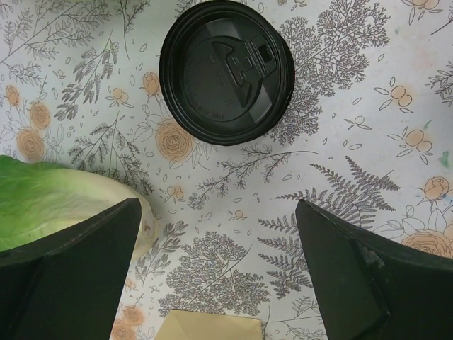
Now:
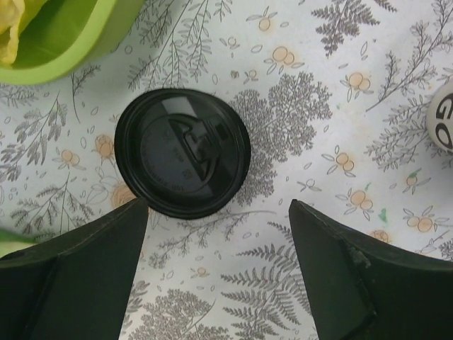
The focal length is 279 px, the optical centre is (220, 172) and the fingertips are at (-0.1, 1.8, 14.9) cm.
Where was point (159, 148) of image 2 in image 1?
[201, 74]
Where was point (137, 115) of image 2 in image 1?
[181, 38]
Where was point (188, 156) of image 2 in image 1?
[230, 80]
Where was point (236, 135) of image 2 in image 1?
[279, 59]
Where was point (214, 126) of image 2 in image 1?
[257, 47]
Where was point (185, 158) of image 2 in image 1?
[226, 83]
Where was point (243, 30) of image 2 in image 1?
out of view
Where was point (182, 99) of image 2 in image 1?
[227, 21]
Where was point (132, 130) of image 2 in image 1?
[175, 56]
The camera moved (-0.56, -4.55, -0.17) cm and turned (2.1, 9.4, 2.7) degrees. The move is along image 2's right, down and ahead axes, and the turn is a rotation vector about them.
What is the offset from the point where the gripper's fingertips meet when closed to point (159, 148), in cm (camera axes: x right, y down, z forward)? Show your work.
Match in image 1: (201, 74)
Lens distortion: small
Corrected for the turn = (201, 74) rotated by (-2.1, -9.4, -2.7) degrees = (150, 85)
Disparity in y = 85 - 148 = -63 px
Pixels from centre = 85 - 172 = -87 px
Depth = (focal length · move down - pixels from centre · move ahead) / disparity = (279 · (-4.55) - (-87) · (-0.17)) / (-63) = (-1269.45 - 14.79) / (-63) = -1284.24 / (-63) = 20.4 cm
Right of the camera = (x - centre x) · depth / focal length = (159 - 220) · 20.4 / 279 = -4.5 cm
Down from the camera = (y - centre y) · depth / focal length = (148 - 172) · 20.4 / 279 = -1.8 cm
From the fingertips = (right, down, depth) - fingertips = (-4.5, -1.8, 20.4) - (-0.1, 1.8, 14.9) = (-4.4, -3.6, 5.5) cm
If I closed now, would that point be between the fingertips? no
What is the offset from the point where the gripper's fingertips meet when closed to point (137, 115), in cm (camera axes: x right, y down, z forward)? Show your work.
Match in image 1: (181, 38)
Lens distortion: small
Corrected for the turn = (181, 38) rotated by (-2.1, -9.4, -2.7) degrees = (128, 49)
Disparity in y = 49 - 115 = -66 px
Pixels from centre = 49 - 172 = -123 px
Depth = (focal length · move down - pixels from centre · move ahead) / disparity = (279 · (-4.55) - (-123) · (-0.17)) / (-66) = (-1269.45 - 20.91) / (-66) = -1290.36 / (-66) = 19.6 cm
Right of the camera = (x - centre x) · depth / focal length = (137 - 220) · 19.6 / 279 = -5.8 cm
Down from the camera = (y - centre y) · depth / focal length = (115 - 172) · 19.6 / 279 = -4.0 cm
From the fingertips = (right, down, depth) - fingertips = (-5.8, -4.0, 19.6) - (-0.1, 1.8, 14.9) = (-5.7, -5.8, 4.7) cm
If I closed now, would that point be between the fingertips? no
